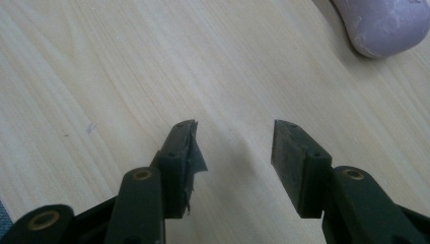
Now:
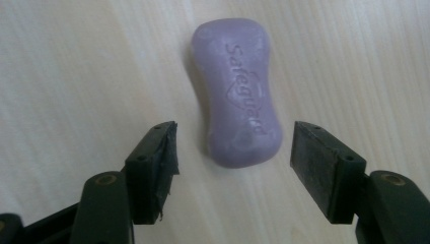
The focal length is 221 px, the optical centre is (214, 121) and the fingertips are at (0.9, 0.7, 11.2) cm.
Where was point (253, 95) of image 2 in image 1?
out of view
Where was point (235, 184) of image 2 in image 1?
[384, 87]
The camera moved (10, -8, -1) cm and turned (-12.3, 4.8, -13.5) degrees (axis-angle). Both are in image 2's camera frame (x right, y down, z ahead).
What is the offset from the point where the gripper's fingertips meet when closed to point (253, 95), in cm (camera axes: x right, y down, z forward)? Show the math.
In image 1: out of view, so can't triangulate
Depth by eye ≈ 13.7 cm
Right of the camera = (x - centre x) × depth / focal length = (253 - 214) × 13.7 / 221 = 2.4 cm
Down from the camera = (y - centre y) × depth / focal length = (95 - 121) × 13.7 / 221 = -1.6 cm
From the fingertips = (right, down, depth) - fingertips = (2.4, -1.6, 13.7) - (0.9, 0.7, 11.2) = (1.5, -2.3, 2.5) cm
Between the fingers? no
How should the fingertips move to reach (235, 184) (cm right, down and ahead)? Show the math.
In image 1: (384, 87)
Lens distortion: small
With the camera's turn undone = (384, 87) rotated by (12.3, -4.8, 13.5) degrees = (370, 79)
Disparity in x = 370 - 235 = 135 px
Pixels from centre = 370 - 214 = 156 px
Depth = (focal length × move right - pixels from centre × move ahead) / disparity = (221 × 10 - 156 × (-1)) / 135 = (2210 - (-156)) / 135 = 2366 / 135 = 17.5 cm
Right of the camera = (x - centre x) × depth / focal length = (235 - 214) × 17.5 / 221 = 1.7 cm
Down from the camera = (y - centre y) × depth / focal length = (184 - 121) × 17.5 / 221 = 5.0 cm
From the fingertips = (right, down, depth) - fingertips = (1.7, 5.0, 17.5) - (0.9, 0.7, 11.2) = (0.8, 4.3, 6.3) cm
Between the fingers? no
